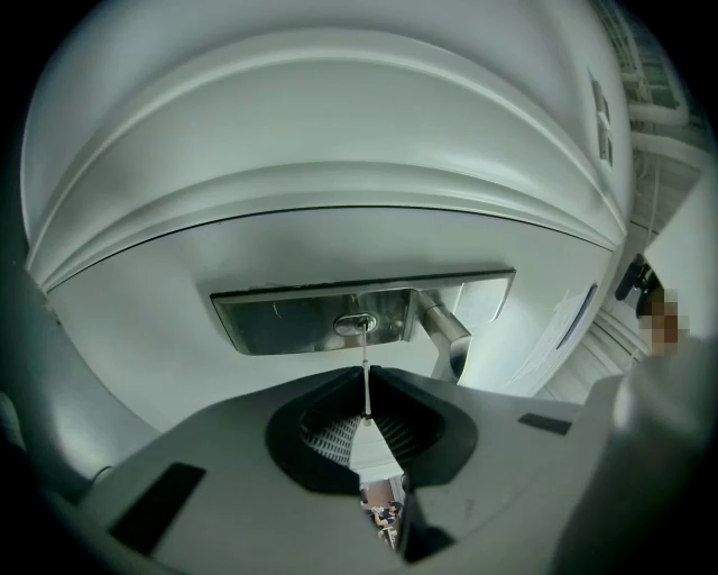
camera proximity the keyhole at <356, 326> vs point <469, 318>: the keyhole at <356, 326>
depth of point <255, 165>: 3.2 inches
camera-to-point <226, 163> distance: 3.0 inches
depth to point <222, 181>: 3.2 inches
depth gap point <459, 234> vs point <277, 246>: 0.9 inches
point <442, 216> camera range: 4.9 inches
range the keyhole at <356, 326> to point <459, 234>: 4.9 inches
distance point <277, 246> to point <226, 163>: 2.6 inches
